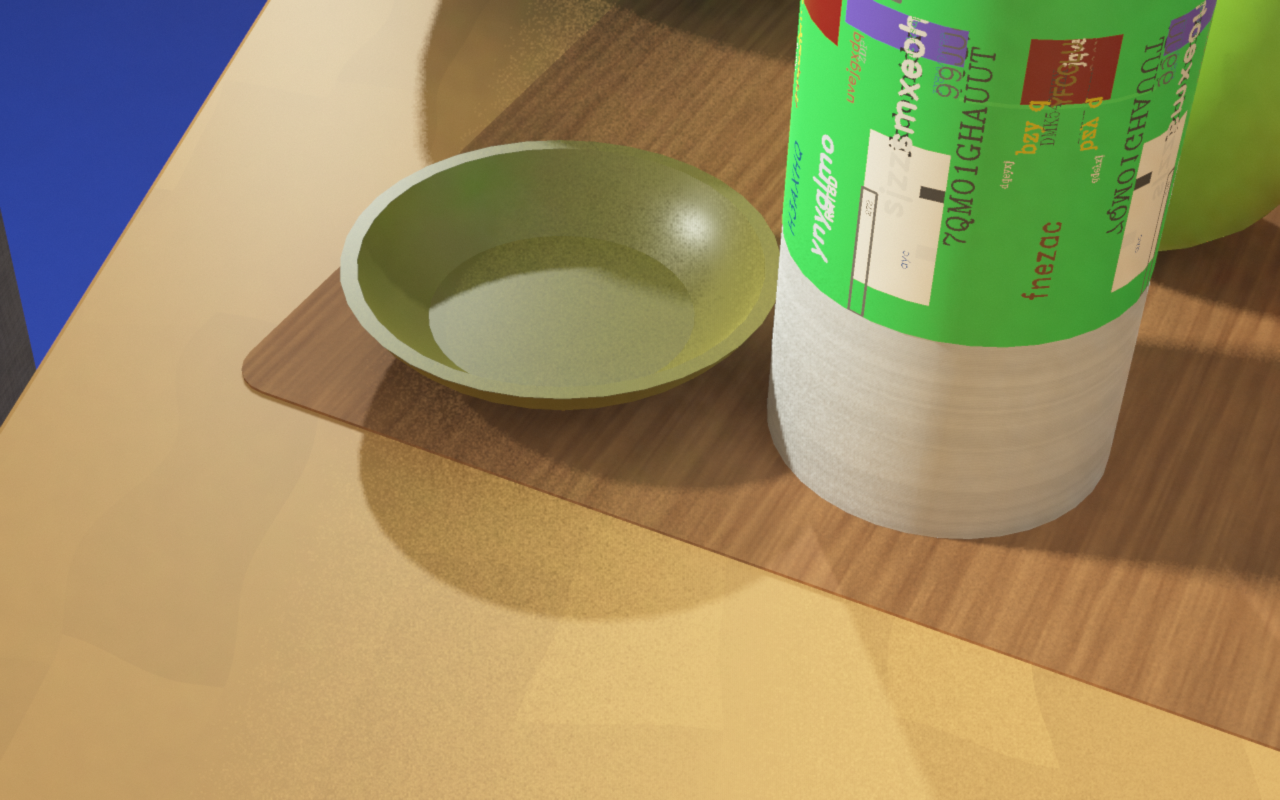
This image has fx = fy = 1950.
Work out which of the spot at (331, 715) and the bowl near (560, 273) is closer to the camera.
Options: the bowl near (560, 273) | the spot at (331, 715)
the spot at (331, 715)
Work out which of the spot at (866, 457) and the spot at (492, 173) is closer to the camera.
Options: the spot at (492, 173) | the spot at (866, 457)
the spot at (866, 457)
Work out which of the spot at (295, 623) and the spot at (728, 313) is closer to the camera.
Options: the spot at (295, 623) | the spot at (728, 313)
the spot at (295, 623)
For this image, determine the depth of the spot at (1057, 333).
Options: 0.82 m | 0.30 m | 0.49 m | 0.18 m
0.30 m
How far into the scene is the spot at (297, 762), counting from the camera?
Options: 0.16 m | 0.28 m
0.28 m
